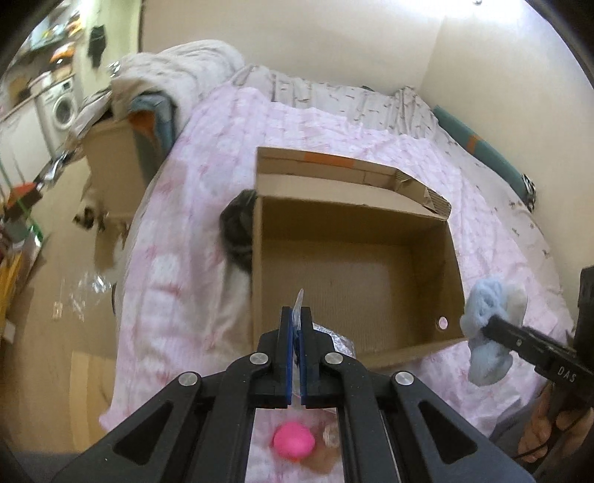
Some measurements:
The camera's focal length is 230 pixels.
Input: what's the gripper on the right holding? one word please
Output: cloth
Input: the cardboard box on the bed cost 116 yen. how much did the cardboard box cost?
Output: 116 yen
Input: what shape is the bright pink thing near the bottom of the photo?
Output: it looks round, like a ball.
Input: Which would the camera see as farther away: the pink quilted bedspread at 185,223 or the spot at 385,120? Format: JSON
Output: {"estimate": "spot at 385,120"}
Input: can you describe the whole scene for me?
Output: a bed with a pale pink patterned cover sits in a room with cream walls, and an open cardboard box is on top of it. dark gripper arms reach in from the bottom, and another gripper on the right has something fluffy, pale blue and white. off to the left there's a cluttered area with a washing machine in the background.
